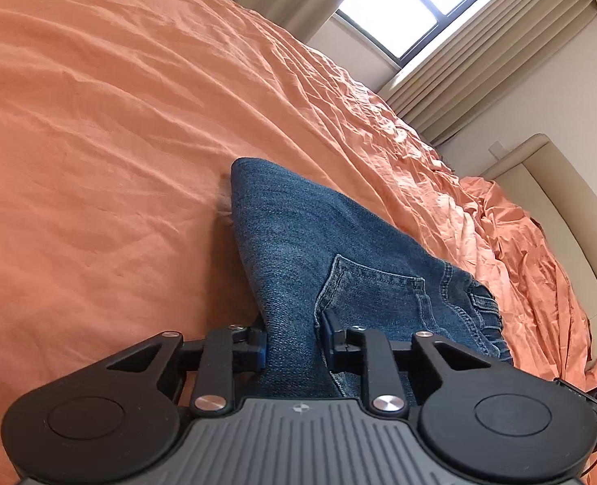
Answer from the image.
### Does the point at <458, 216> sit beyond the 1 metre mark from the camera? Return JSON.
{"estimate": false}

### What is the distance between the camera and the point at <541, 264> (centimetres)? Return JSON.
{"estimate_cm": 84.2}

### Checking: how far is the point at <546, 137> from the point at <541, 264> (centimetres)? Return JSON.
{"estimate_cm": 87.1}

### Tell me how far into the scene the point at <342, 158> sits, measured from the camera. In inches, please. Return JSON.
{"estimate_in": 15.3}

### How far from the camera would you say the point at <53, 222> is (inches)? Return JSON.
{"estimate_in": 4.7}

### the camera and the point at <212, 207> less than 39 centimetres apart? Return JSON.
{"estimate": true}

